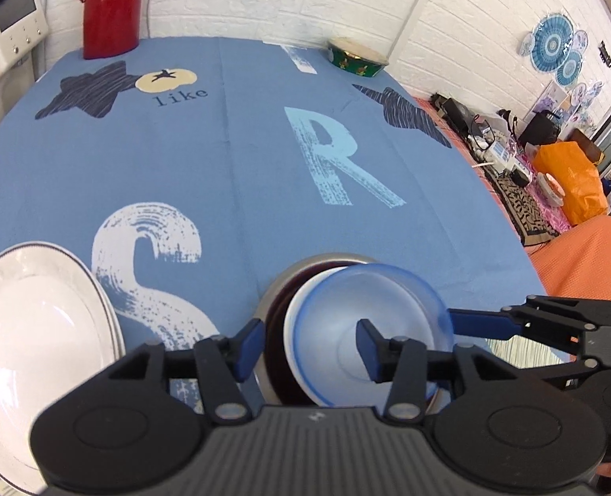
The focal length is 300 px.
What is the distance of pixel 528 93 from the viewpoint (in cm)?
89.3

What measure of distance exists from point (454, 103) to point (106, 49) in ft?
3.250

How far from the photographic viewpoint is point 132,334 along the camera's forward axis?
0.188 metres

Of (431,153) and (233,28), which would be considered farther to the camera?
(233,28)

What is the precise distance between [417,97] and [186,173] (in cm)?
89.4

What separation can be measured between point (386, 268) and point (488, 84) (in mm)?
1133

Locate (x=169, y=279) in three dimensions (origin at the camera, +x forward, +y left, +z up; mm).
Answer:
(222, 111, -25)

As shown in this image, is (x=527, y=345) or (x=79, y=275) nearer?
(x=79, y=275)

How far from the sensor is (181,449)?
0.044m

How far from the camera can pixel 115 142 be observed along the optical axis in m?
0.289

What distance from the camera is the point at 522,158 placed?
976mm

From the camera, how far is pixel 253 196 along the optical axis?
29.7cm

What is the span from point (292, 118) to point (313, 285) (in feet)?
1.011

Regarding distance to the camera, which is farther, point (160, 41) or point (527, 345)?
point (160, 41)

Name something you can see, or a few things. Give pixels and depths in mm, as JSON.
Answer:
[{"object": "blue tablecloth", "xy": [239, 180], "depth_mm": 304}]

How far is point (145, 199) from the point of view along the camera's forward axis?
25.7cm

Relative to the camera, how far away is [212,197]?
0.281 m

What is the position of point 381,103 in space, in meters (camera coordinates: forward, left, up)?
(0.543, -0.153, 0.298)
